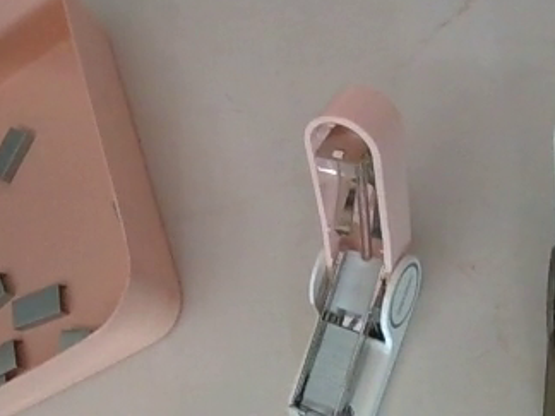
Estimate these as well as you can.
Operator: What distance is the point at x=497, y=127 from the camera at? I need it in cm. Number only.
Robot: 22.7
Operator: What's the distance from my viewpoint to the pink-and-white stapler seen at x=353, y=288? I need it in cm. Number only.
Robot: 20.7
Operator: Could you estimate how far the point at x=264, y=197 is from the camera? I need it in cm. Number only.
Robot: 25.5
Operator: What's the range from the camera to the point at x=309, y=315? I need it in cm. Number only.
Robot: 23.3
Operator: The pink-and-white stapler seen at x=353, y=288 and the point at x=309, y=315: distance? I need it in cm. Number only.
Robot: 3.1
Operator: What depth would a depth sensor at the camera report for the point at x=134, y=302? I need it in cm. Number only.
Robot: 21.8
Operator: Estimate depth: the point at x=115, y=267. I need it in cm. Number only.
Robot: 27.1
